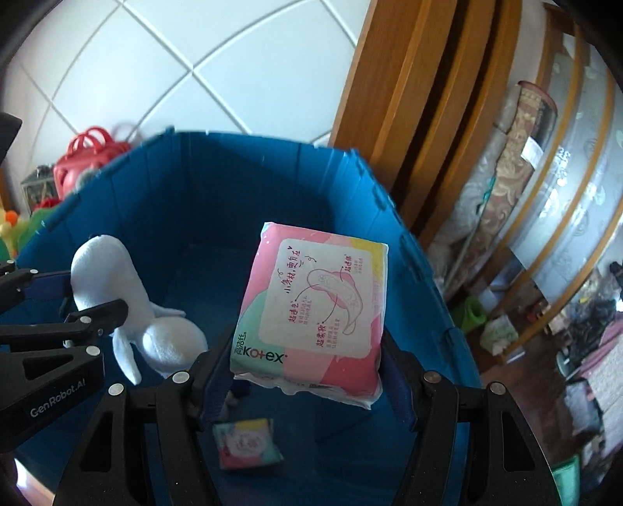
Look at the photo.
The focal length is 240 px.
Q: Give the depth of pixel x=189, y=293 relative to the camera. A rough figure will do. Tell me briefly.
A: Relative to the camera, pixel x=189, y=293 sits at a depth of 18 in.
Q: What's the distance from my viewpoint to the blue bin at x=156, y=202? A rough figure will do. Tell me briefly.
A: The z-distance from the camera to the blue bin at x=156, y=202 is 14 in.
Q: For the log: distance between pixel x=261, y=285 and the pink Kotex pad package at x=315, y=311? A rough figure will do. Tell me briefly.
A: Pixel x=261, y=285 and the pink Kotex pad package at x=315, y=311 sit about 1 in from each other.
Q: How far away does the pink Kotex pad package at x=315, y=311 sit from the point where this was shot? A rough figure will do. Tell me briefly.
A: The distance between the lens and the pink Kotex pad package at x=315, y=311 is 4 in.
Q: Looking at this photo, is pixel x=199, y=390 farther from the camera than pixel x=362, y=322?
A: No
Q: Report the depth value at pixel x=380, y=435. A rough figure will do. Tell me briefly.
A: Measured from the camera, pixel x=380, y=435 is 7 in away.
